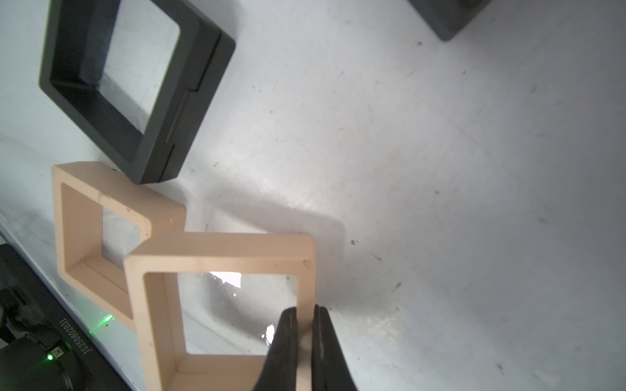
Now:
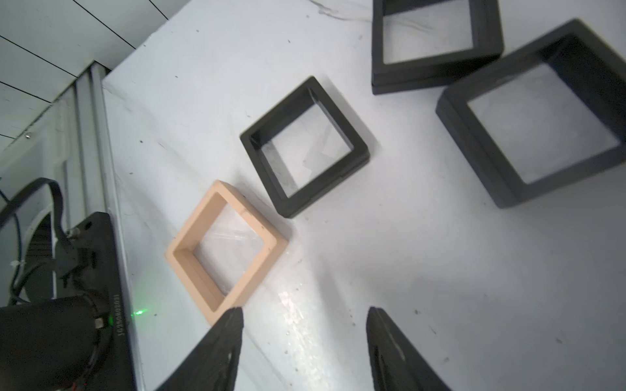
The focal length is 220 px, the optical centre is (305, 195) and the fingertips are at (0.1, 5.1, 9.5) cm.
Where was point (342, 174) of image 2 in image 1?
[194, 86]
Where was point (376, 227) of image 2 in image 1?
[277, 148]
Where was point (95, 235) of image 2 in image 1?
[1, 273]
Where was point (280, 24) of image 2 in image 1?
out of view
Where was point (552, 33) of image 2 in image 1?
out of view
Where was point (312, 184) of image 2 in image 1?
[154, 121]
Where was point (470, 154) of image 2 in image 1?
out of view
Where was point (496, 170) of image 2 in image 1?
out of view
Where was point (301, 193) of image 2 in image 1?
[147, 143]
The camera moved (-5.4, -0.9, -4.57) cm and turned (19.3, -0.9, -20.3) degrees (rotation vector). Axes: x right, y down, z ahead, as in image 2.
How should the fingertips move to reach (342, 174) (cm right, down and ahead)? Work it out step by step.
Same point in image 1: (194, 86)
Lens distortion: small
Corrected for the turn = (194, 86) rotated by (-19.3, 0.9, 20.3) degrees = (238, 141)
Disparity in x = 238 - 342 = -104 px
Pixels from centre = 238 - 305 = -67 px
Depth = (focal length * move right - pixels from centre * move ahead) / disparity = (220 * (-5.4) - (-67) * (-4.57)) / (-104) = (-1188 - 306.19) / (-104) = -1494.19 / (-104) = 14.4 cm
Right of the camera = (x - centre x) * depth / focal length = (342 - 305) * 14.4 / 220 = 2.4 cm
Down from the camera = (y - centre y) * depth / focal length = (174 - 195) * 14.4 / 220 = -1.4 cm
Offset = (right, down, depth) - fingertips = (2.4, -1.4, 14.4) - (0.1, 5.1, 9.5) = (2.3, -6.5, 4.9) cm
Would the fingertips close on that exact spot? no
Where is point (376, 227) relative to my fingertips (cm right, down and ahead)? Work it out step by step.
Same point in image 1: (277, 148)
Lens distortion: small
Corrected for the turn = (277, 148) rotated by (-19.3, 0.9, 20.3) degrees = (286, 215)
Disparity in x = 286 - 376 = -90 px
Pixels from centre = 286 - 305 = -19 px
Depth = (focal length * move right - pixels from centre * move ahead) / disparity = (220 * (-5.4) - (-19) * (-4.57)) / (-90) = (-1188 - 86.83) / (-90) = -1274.83 / (-90) = 14.2 cm
Right of the camera ≈ 4.6 cm
Down from the camera ≈ 1.9 cm
Offset = (right, down, depth) - fingertips = (4.6, 1.9, 14.2) - (0.1, 5.1, 9.5) = (4.5, -3.2, 4.7) cm
Would the fingertips close on that exact spot? no
